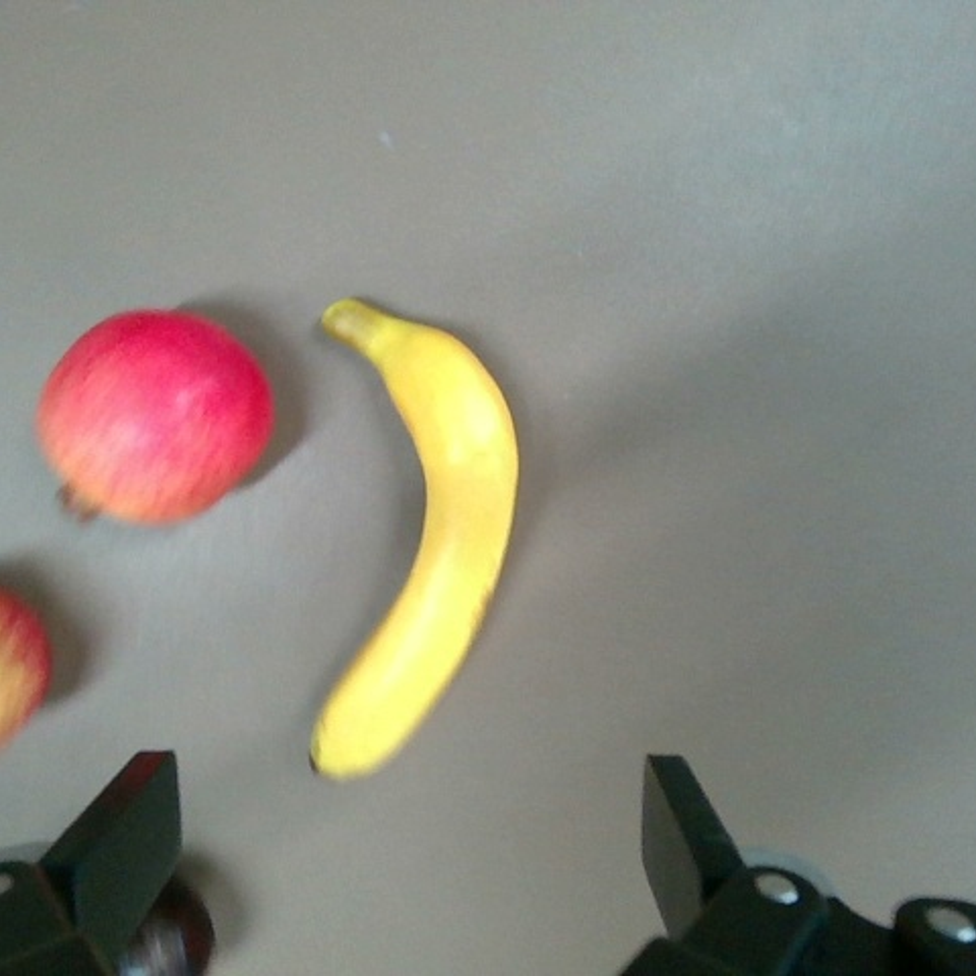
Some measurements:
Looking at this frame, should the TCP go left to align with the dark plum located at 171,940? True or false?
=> True
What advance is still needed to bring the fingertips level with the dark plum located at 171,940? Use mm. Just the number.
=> 141
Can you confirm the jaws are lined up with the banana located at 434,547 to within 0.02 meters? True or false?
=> False
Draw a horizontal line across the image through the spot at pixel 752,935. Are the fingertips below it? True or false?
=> False
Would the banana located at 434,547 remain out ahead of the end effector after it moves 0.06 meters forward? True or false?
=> True
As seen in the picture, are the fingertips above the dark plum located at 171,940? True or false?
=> True
